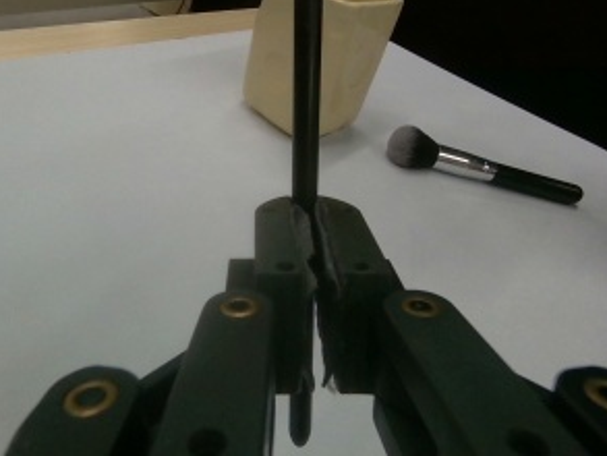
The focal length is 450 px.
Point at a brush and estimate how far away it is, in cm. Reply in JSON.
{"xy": [415, 152], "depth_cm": 34.5}
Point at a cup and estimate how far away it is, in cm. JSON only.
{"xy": [359, 5], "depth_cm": 27.9}
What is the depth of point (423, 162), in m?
0.349
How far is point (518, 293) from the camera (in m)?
0.274
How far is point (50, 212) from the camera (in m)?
0.241
